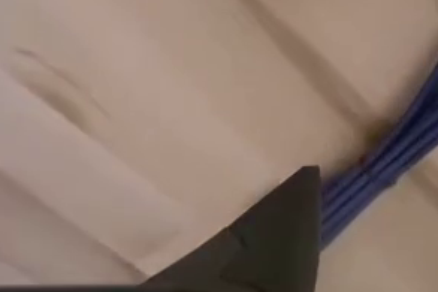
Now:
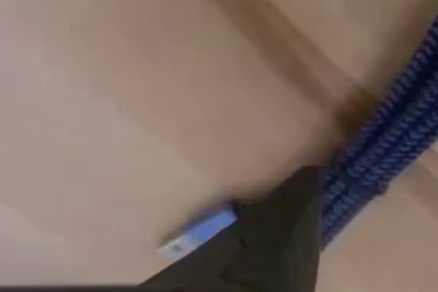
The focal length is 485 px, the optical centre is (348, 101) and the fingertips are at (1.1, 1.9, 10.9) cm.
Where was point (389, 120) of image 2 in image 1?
[398, 137]
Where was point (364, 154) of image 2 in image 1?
[382, 158]
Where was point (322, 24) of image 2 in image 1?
[354, 74]
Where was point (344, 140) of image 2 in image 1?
[367, 148]
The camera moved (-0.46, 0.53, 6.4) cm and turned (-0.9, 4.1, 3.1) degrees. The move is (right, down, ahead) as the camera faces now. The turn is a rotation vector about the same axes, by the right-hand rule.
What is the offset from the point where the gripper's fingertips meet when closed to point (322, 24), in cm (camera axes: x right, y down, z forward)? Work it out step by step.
Match in image 1: (354, 74)
Lens distortion: small
With the camera's turn undone = (354, 74) rotated by (0.9, -4.1, -3.1) degrees = (318, 67)
Parallax in y = 67 - 24 = 43 px
Pixels from centre = 67 - 101 = -34 px
Depth = (focal length * move down - pixels from centre * move ahead) / parallax = (485 * 0.53 - (-34) * 6.4) / 43 = (257.05 - (-217.6)) / 43 = 474.65 / 43 = 11.0 cm
Right of the camera = (x - centre x) * depth / focal length = (322 - 348) * 11.0 / 485 = -0.6 cm
Down from the camera = (y - centre y) * depth / focal length = (24 - 101) * 11.0 / 485 = -1.7 cm
Offset = (right, down, depth) - fingertips = (-0.6, -1.7, 11.0) - (1.1, 1.9, 10.9) = (-1.7, -3.6, 0.1) cm
Between the fingers? no
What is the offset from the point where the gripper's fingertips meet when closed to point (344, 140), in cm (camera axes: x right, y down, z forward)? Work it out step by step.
Match in image 1: (367, 148)
Lens distortion: small
With the camera's turn undone = (367, 148) rotated by (0.9, -4.1, -3.1) degrees = (335, 140)
Parallax in x = 335 - 344 = -9 px, too small to triangulate
Estimated depth: about 12.8 cm
Right of the camera = (x - centre x) * depth / focal length = (344 - 348) * 12.8 / 485 = -0.1 cm
Down from the camera = (y - centre y) * depth / focal length = (140 - 101) * 12.8 / 485 = 1.0 cm
Offset = (right, down, depth) - fingertips = (-0.1, 1.0, 12.8) - (1.1, 1.9, 10.9) = (-1.2, -0.9, 1.9) cm
Between the fingers? no
